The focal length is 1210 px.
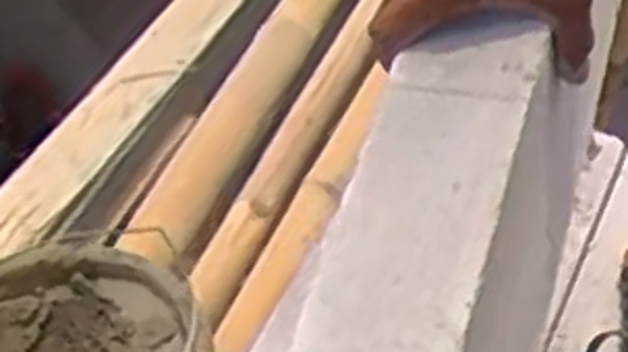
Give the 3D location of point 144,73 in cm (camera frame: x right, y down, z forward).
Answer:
(-23.1, -14.0, 170.7)

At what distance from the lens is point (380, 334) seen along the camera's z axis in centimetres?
50.1

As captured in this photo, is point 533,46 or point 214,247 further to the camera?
point 214,247

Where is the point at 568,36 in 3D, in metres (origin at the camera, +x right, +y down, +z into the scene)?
(0.129, -0.071, 0.609)

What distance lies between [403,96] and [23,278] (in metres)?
0.529

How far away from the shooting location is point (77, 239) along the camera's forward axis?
1534 millimetres

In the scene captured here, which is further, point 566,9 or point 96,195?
point 96,195

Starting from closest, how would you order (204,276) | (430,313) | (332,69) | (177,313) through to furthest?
(430,313) < (177,313) < (204,276) < (332,69)

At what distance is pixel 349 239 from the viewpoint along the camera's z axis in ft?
1.765

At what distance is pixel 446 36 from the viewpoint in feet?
1.951

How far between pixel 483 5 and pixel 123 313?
1.713ft

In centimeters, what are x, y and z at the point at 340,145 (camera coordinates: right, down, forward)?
(3.0, -3.3, 134.7)

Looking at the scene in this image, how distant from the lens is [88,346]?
40.24 inches

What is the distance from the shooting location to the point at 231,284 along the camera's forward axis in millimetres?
1269

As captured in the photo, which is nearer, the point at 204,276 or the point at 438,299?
the point at 438,299

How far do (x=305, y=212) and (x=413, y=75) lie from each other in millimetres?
692

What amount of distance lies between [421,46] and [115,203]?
1040mm

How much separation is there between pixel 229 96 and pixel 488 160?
37.74 inches

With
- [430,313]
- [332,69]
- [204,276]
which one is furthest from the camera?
[332,69]

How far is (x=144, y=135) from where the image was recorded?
1.682 meters

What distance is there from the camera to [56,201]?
61.12 inches

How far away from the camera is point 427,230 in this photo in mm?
533

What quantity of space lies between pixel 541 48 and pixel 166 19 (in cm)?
121.0
